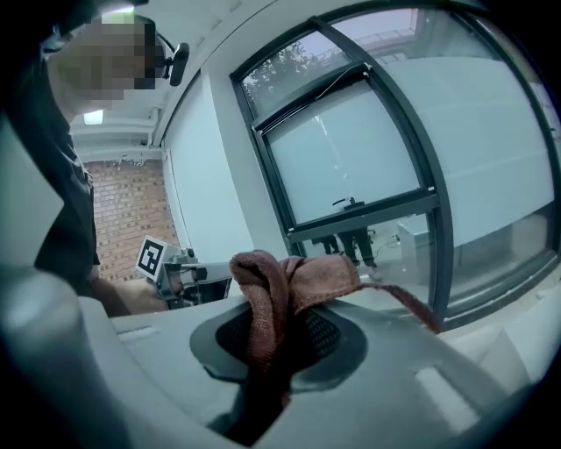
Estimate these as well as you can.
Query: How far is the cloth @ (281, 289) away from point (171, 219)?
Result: Approximately 192.5 cm
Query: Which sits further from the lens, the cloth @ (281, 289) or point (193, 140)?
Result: Point (193, 140)
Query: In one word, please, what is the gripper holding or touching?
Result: Cloth
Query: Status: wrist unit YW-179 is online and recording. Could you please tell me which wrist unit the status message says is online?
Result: The wrist unit that is online is YW-179.
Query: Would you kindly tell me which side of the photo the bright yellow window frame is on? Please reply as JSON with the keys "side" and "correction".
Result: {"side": "right", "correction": "The window frame is dark grey or black, not bright yellow."}
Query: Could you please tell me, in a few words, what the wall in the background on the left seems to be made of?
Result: Reddish-brown bricks
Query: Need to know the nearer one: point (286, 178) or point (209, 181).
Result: Point (209, 181)
